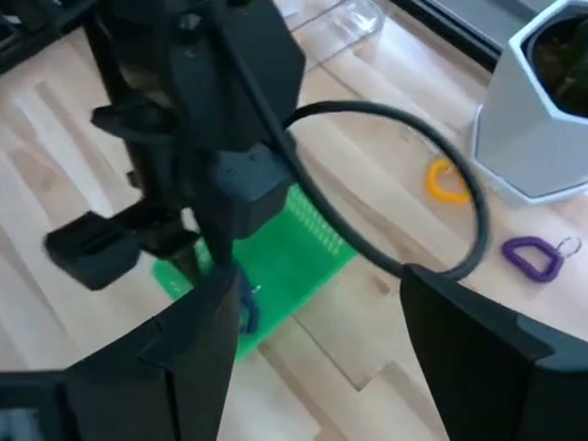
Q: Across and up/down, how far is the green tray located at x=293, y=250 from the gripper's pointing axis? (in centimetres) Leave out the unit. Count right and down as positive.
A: (-0.8, 11.4)
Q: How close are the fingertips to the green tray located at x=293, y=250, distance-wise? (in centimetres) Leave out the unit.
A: 29.3
